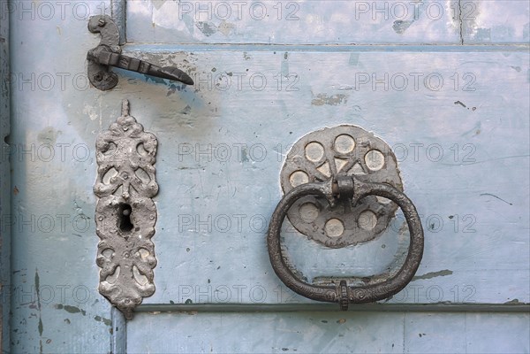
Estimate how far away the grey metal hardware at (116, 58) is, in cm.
72.4
